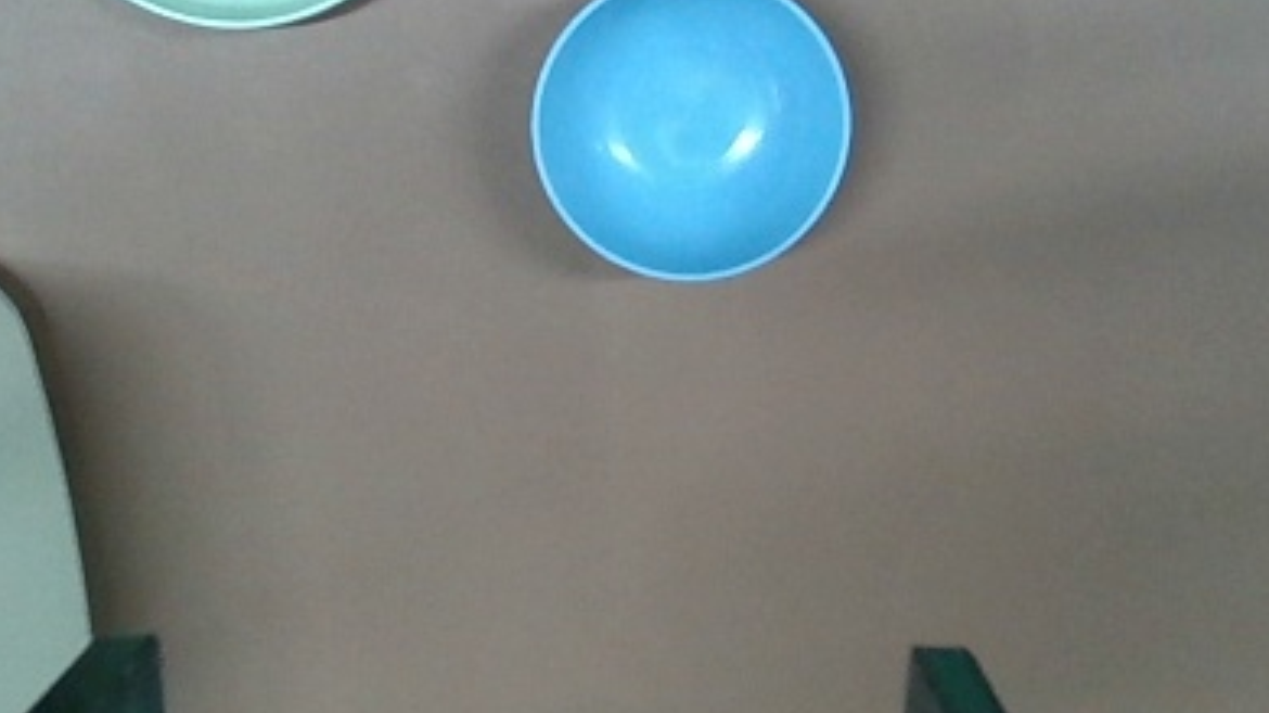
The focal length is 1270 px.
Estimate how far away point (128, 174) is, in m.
0.599
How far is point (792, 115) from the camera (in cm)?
57.2
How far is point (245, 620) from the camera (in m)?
0.649
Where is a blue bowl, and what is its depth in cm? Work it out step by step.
Position in the image: (688, 96)
Edge pixels: (532, 122), (850, 122)
Size in pixels = 850 - 532 = 318 px
Physical size ~ 13.9 cm
Distance from the camera = focal length * physical size / size in pixels = 1270 * 13.9 / 318 = 55.5 cm
